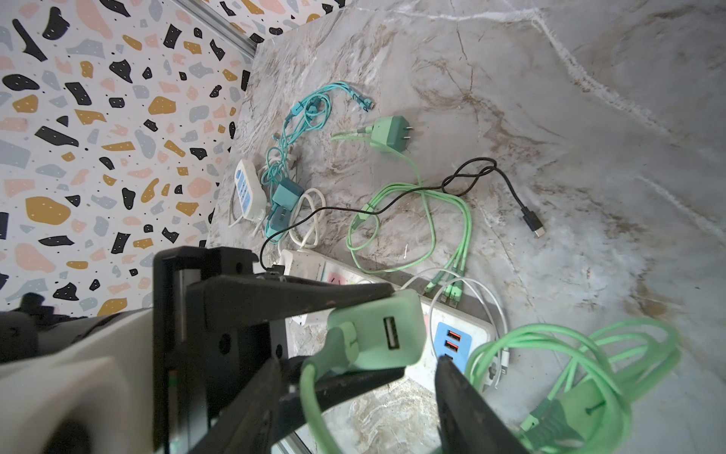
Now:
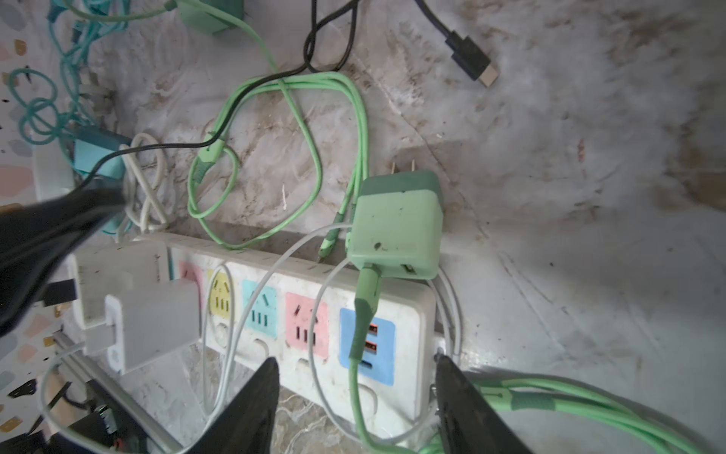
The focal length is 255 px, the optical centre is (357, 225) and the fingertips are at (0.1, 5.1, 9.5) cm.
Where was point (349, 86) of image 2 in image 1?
[464, 206]
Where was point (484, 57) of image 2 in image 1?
[540, 223]
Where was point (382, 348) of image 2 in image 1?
[461, 349]
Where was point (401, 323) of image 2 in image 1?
[475, 337]
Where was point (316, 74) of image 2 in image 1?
[445, 194]
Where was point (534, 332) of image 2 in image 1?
[553, 366]
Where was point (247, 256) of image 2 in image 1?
[378, 280]
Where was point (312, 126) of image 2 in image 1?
[434, 217]
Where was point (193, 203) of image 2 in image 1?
[349, 241]
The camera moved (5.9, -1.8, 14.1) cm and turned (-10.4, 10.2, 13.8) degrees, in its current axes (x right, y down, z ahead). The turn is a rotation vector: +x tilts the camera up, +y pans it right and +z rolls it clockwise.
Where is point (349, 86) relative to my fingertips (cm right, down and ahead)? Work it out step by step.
In image 1: (464, 206)
Lens distortion: small, but non-square pixels can throw off triangulation
Depth ≈ 14.6 cm
Right of the camera ≈ -0.5 cm
Down from the camera ≈ -7.4 cm
From the fingertips = (right, down, depth) − fingertips = (-0.5, -7.4, 14.6) − (0.1, 5.1, 9.5) = (-0.6, -12.5, 5.1) cm
Would closing now pinch that exact spot? no
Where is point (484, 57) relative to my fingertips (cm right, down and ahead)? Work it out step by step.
In image 1: (540, 223)
Lens distortion: small, but non-square pixels can throw off triangulation
Depth ≈ 11.9 cm
Right of the camera ≈ 6.0 cm
Down from the camera ≈ -7.3 cm
From the fingertips = (right, down, depth) − fingertips = (6.0, -7.3, 11.9) − (0.1, 5.1, 9.5) = (5.9, -12.4, 2.4) cm
Would closing now pinch that exact spot? no
